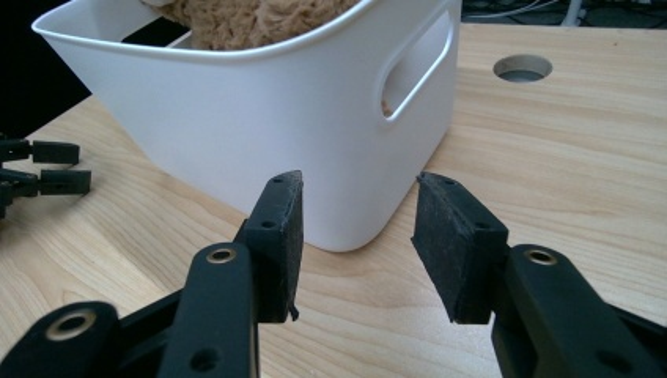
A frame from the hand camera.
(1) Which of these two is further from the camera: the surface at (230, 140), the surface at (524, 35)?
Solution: the surface at (524, 35)
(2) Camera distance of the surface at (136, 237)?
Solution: 286 mm
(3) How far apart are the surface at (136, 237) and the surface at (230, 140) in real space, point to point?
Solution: 173 mm
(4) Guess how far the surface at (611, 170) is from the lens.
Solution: 228 mm
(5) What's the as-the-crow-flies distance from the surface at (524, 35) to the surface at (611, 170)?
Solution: 203 mm
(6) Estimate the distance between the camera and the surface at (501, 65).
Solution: 344 mm
